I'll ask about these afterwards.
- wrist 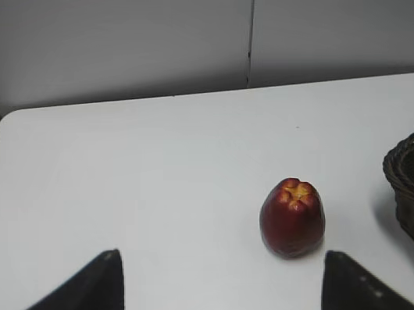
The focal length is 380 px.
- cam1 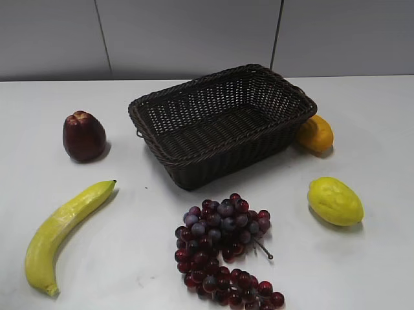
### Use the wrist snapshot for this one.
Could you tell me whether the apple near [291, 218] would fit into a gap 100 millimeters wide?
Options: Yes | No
Yes

